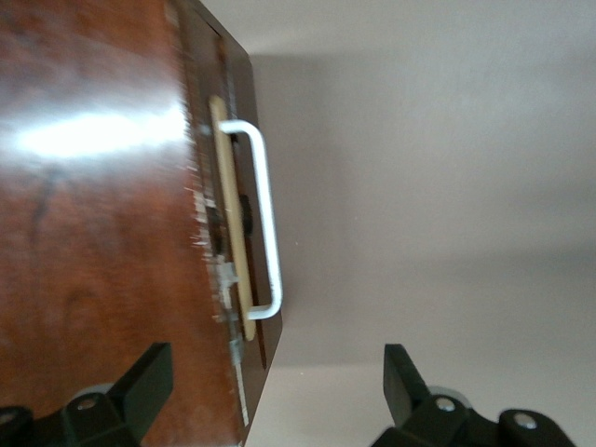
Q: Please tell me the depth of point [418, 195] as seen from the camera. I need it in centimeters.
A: 43.3 centimeters.
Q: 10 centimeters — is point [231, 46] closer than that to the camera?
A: No.
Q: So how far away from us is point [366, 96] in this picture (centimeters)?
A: 41.8 centimeters.
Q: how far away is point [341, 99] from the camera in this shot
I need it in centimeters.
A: 42.2 centimeters.
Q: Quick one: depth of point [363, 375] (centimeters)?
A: 48.6 centimeters.
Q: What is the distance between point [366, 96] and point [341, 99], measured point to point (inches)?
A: 1.1 inches.
